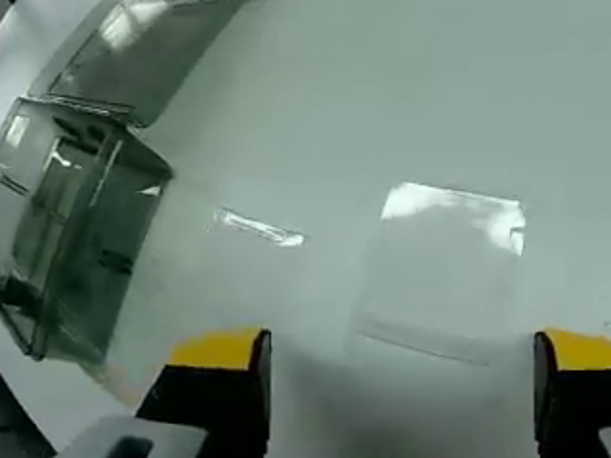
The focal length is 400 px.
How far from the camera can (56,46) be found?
0.35 m

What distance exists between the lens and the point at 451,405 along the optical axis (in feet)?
0.39

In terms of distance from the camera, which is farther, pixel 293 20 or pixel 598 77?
pixel 293 20

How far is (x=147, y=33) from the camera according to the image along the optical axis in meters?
0.23

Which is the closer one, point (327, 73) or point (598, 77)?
point (598, 77)

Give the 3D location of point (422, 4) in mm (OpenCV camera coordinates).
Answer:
(56, -112, 172)

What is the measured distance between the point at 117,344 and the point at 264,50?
0.17 m

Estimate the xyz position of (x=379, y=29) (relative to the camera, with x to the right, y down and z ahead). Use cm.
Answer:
(3.4, -9.8, 17.8)

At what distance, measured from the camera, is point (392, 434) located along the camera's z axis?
4.91 inches

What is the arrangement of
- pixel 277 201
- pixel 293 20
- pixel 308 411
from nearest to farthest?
pixel 308 411 < pixel 277 201 < pixel 293 20

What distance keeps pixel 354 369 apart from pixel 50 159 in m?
0.26

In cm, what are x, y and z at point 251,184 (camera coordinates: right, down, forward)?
(-2.4, -1.9, 17.8)

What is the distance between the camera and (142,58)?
216mm

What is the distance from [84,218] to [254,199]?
0.253 feet

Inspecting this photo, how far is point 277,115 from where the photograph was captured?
0.604 ft

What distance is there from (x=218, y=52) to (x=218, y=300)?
0.14m

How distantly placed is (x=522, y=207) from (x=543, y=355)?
6.2cm

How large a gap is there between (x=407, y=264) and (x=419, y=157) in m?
0.04

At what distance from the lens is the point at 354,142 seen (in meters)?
0.16

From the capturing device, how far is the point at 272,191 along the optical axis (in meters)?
0.17

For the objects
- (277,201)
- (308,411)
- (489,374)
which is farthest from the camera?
(277,201)

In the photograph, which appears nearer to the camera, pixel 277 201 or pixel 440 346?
pixel 440 346

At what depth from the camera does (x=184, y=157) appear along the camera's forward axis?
0.20 meters
